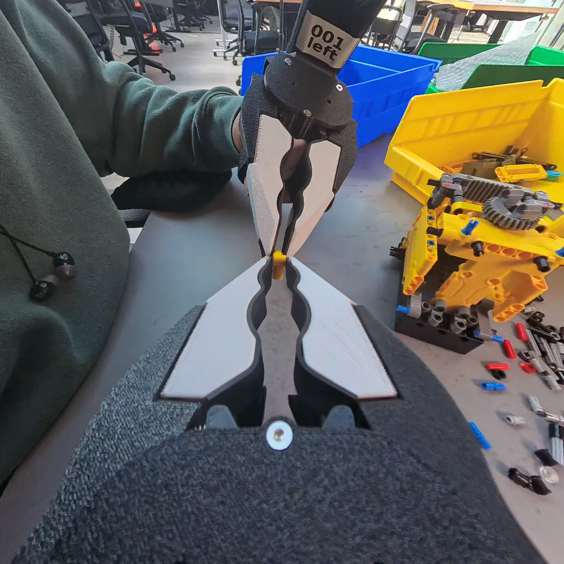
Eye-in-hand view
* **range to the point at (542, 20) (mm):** 3237
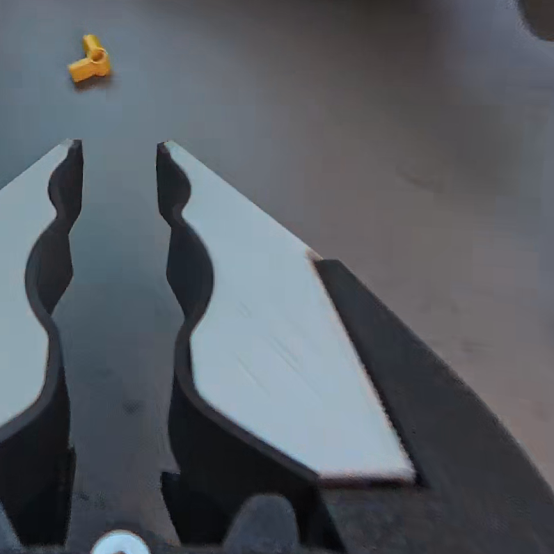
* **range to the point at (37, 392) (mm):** 69
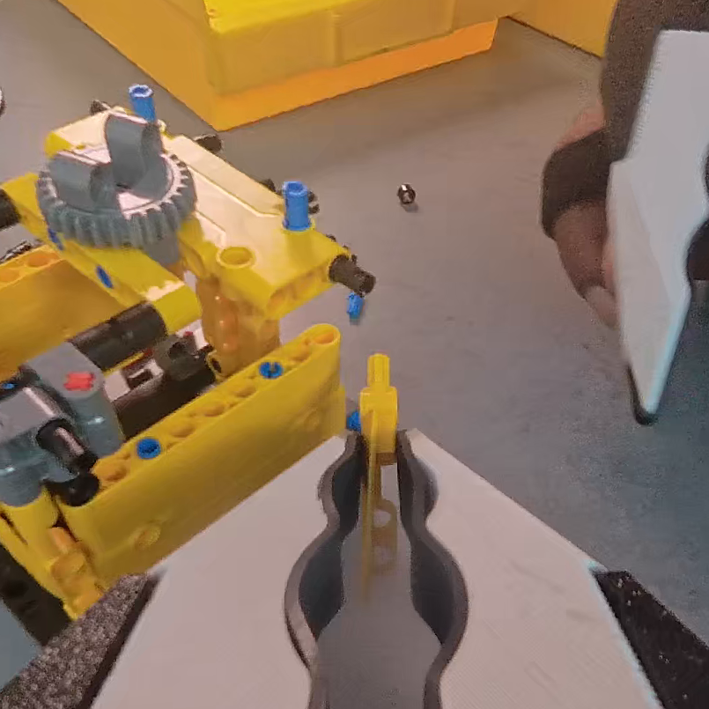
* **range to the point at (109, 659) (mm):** 78
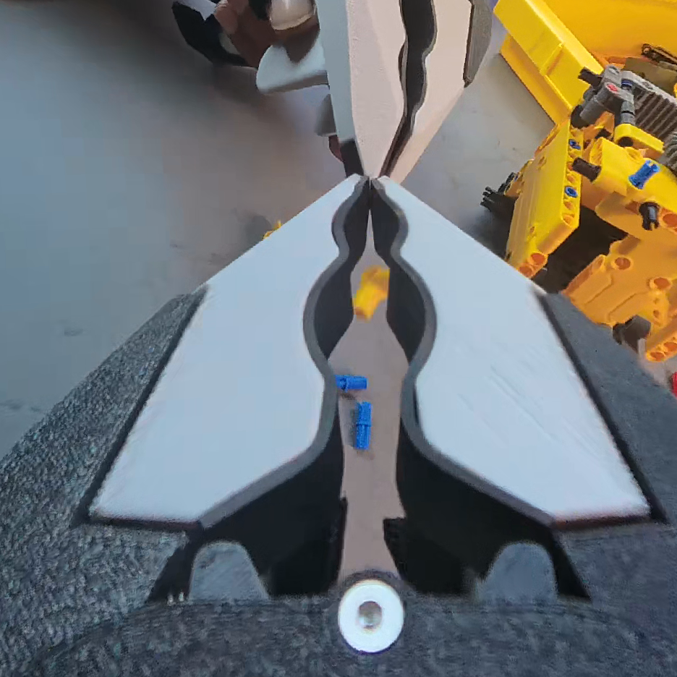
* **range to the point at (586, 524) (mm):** 66
